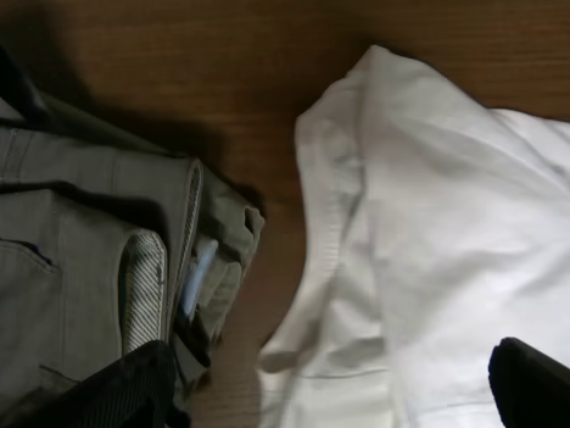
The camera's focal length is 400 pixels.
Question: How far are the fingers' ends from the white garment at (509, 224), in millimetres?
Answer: 205 mm

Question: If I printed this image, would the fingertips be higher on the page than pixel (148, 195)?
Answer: no

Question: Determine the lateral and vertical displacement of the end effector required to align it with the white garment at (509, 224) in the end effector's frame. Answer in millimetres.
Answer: right by 117 mm and down by 46 mm

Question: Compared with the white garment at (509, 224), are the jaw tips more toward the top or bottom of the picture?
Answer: bottom

